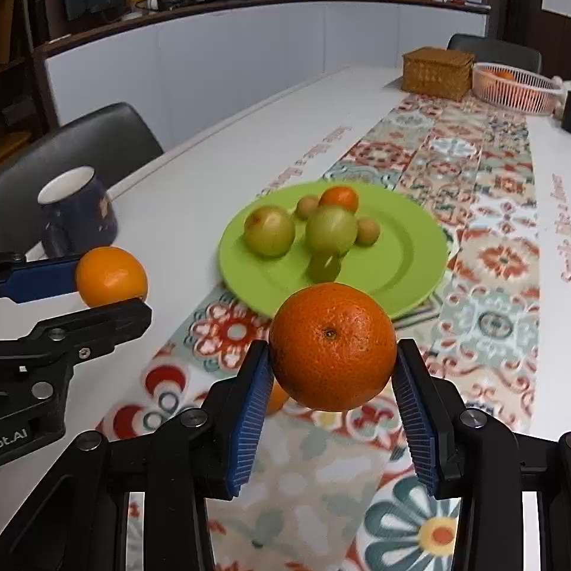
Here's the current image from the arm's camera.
Give your best guess for how wide the bigger orange at (332,339) is. Answer in mm. A rough figure will do.
Answer:
38 millimetres
Not the length, the width: how wide is the green fruit at (269,226)? Answer in mm. A rough figure will do.
Answer:
47 millimetres
